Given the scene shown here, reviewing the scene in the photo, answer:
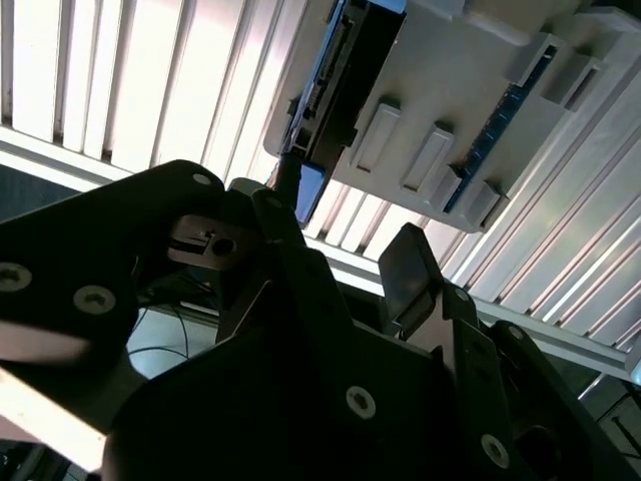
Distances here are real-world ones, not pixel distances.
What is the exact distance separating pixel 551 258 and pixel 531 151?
0.120 m

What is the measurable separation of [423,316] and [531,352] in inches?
1.17

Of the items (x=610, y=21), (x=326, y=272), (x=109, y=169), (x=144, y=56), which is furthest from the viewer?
(x=109, y=169)

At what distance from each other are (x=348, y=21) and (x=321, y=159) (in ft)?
0.177

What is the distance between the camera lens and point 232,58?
293mm

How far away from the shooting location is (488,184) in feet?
1.080

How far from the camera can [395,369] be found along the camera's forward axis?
3.22 inches

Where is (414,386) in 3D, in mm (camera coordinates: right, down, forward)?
(19, 30, 80)

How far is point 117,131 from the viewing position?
0.324m

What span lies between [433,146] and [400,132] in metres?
0.028

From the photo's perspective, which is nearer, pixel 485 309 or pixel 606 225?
pixel 606 225

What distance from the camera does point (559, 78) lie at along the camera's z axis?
28.4cm

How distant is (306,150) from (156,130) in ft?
0.677

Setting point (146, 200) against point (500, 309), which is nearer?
point (146, 200)

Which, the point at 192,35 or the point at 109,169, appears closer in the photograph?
the point at 192,35

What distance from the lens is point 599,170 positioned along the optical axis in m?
0.333

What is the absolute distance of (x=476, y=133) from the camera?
0.311m

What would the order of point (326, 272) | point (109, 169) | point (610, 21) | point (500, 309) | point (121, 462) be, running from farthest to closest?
point (500, 309) > point (109, 169) > point (610, 21) > point (326, 272) > point (121, 462)

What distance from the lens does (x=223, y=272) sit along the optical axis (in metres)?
0.106

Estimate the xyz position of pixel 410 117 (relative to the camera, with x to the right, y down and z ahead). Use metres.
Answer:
(0.070, -0.093, 0.304)

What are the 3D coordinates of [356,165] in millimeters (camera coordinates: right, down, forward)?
(29, -57, 315)

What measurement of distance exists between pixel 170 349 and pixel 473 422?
4.958 feet

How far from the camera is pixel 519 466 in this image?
0.066 m
